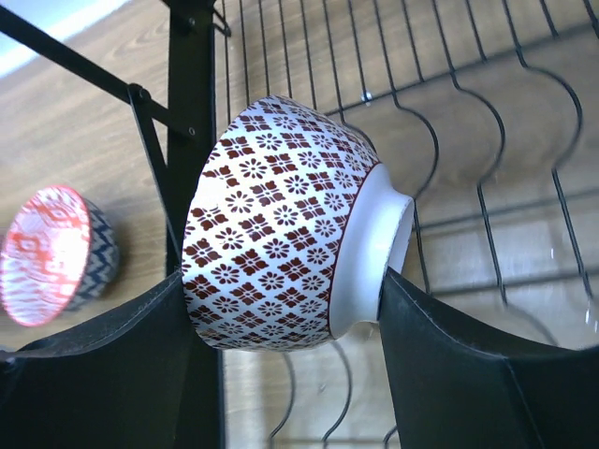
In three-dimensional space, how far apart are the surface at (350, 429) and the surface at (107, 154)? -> ~0.343 m.
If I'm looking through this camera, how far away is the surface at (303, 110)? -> ~0.144 m.
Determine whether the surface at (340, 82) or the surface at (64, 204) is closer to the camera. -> The surface at (340, 82).
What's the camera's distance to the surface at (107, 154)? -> ~0.379 m.
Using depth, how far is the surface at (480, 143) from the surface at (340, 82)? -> ~0.112 m.
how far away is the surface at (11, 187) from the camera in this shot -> ~0.448 m.
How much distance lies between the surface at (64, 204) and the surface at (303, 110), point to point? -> ~0.286 m.
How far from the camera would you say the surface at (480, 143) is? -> ~0.223 m.
